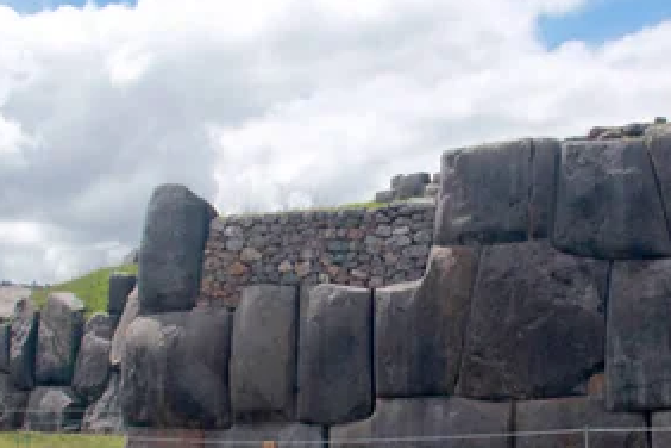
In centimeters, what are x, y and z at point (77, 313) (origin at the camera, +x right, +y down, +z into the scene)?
(-768, 269, 3659)

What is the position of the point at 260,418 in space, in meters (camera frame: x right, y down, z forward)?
(-1.20, 3.13, 19.37)

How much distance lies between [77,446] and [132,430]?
7481 mm

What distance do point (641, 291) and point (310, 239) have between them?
227 inches

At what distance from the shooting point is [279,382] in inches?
757

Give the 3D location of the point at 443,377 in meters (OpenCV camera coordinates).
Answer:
(1.63, 2.32, 17.95)

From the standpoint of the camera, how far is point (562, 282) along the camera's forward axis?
1716cm

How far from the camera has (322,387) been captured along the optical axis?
742 inches

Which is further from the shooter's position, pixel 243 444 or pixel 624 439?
pixel 243 444

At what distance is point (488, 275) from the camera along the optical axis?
17679mm

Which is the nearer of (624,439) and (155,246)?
(624,439)

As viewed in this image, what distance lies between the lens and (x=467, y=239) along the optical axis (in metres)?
18.0

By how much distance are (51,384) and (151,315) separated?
16.7 m

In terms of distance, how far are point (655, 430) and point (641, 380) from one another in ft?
2.37

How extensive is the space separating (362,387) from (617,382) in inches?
162

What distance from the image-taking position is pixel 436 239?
18.5m

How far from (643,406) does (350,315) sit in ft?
16.0

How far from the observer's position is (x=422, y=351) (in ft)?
59.5

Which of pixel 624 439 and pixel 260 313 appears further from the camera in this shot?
pixel 260 313

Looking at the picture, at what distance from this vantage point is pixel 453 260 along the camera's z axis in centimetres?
1805

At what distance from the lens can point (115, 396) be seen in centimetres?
3390
